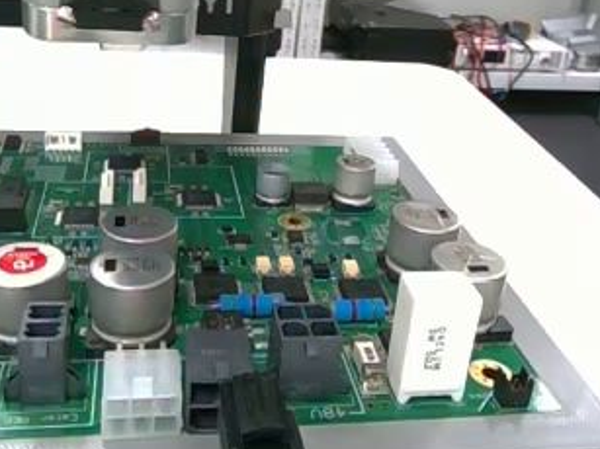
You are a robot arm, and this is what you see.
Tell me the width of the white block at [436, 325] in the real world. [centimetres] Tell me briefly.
The white block at [436, 325] is approximately 1.6 cm in width.
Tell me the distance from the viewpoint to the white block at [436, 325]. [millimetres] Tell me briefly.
Seen from the camera, the white block at [436, 325] lies at a depth of 149 mm.
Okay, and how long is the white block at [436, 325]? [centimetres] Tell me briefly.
Along its longest axis, the white block at [436, 325] measures 2.5 cm.
